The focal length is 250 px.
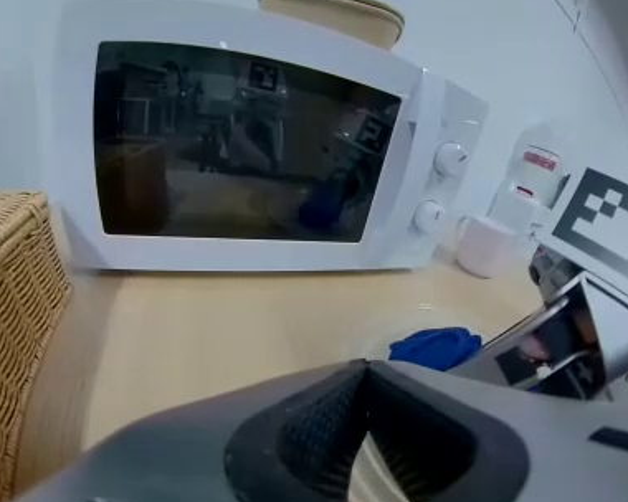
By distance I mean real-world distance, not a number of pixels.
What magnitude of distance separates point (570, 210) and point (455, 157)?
0.172 metres

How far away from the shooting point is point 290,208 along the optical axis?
9.96 inches

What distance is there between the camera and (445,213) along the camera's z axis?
0.277 m

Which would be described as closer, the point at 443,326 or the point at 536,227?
the point at 443,326

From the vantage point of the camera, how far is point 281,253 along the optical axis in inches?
10.81

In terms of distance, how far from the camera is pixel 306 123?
8.26 inches

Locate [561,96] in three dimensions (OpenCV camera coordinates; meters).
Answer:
(1.646, -1.073, 1.007)

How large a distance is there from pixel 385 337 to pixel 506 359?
5.33 inches

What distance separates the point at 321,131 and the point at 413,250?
0.200m

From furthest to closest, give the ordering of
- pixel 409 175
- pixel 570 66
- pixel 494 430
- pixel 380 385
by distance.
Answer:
pixel 570 66 > pixel 409 175 > pixel 380 385 > pixel 494 430

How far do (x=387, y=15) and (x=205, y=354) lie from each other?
1.172ft

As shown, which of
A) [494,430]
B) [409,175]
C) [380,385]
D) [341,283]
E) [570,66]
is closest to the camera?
[494,430]

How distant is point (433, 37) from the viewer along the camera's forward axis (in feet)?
2.517

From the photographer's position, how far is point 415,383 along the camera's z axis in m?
0.083

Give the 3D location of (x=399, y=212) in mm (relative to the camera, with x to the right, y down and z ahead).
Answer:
(91, -42, 257)

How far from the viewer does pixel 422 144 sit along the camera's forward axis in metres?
0.220

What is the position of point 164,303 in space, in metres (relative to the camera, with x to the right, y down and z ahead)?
(-0.147, 0.051, 0.235)

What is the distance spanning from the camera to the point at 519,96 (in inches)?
38.24

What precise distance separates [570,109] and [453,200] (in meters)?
2.089

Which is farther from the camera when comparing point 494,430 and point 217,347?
point 217,347

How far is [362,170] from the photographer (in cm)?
24.7

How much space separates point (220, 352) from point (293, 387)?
14.3 cm

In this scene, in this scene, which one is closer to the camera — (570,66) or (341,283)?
(341,283)
